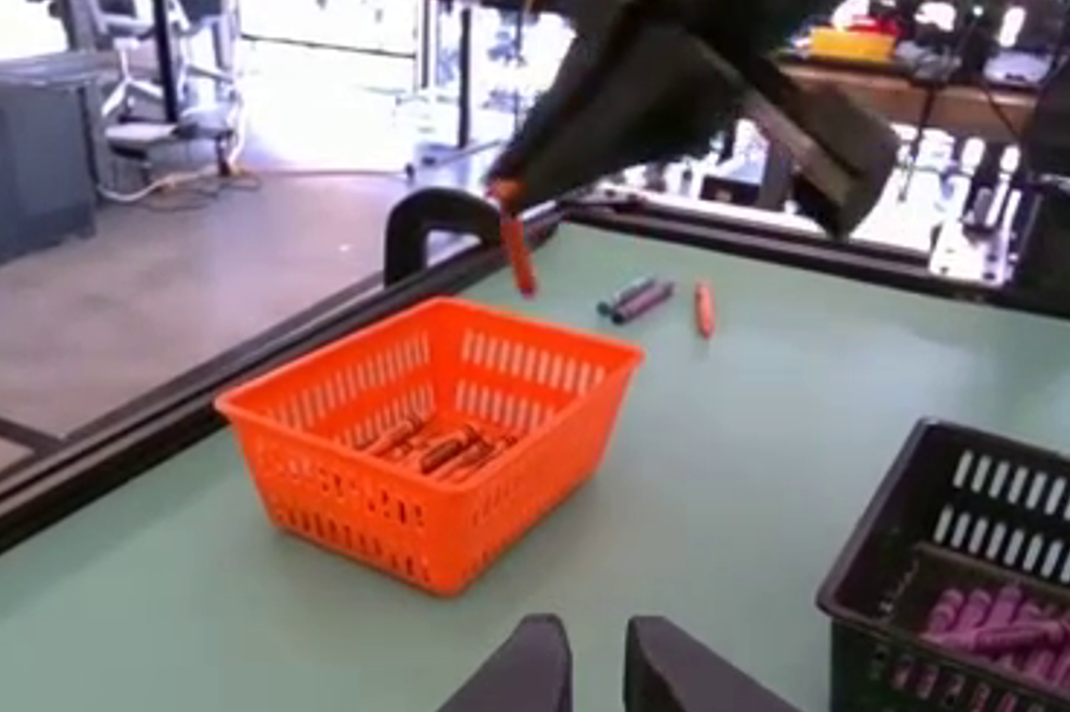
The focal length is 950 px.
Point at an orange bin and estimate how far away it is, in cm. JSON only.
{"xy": [495, 373], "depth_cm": 46.3}
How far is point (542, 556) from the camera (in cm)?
38.5
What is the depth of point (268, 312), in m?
2.577
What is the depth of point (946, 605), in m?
0.353
